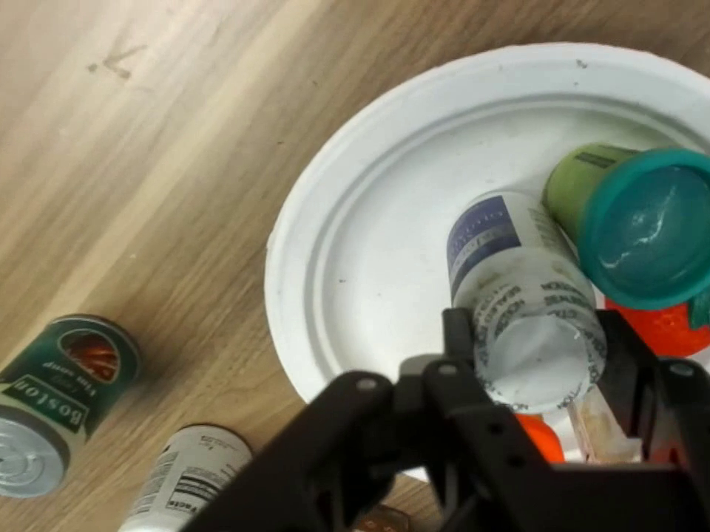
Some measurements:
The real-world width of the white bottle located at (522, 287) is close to 36 mm.
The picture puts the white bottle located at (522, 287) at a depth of 151 mm.
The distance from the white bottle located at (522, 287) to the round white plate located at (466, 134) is 76 mm.
